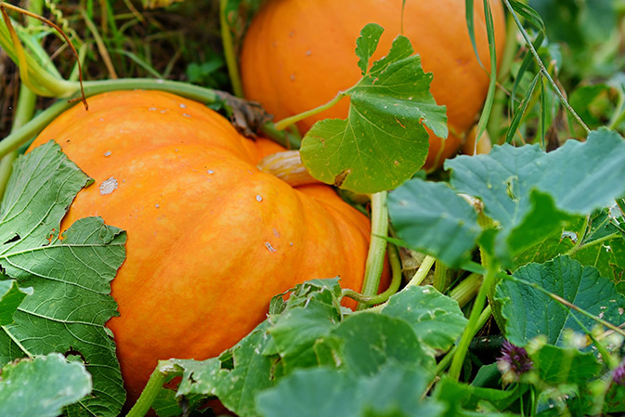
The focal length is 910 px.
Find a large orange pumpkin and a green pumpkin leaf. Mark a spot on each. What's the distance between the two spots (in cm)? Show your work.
Large orange pumpkin: at (197, 225), depth ≈ 72.3 cm
Green pumpkin leaf: at (315, 345), depth ≈ 59.0 cm
Offset across the image ≈ 10.7 cm
Depth offset = 72.3 - 59.0 = 13.3 cm
Total distance = √(offset across the image² + depth offset²) = √(10.7² + 13.3²) = 17.1 cm
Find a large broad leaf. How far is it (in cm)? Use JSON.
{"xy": [50, 282], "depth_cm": 71.8}
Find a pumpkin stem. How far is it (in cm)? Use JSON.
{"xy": [287, 168], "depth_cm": 84.1}
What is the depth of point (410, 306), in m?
0.633
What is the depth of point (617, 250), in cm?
72.3
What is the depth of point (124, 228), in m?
0.723
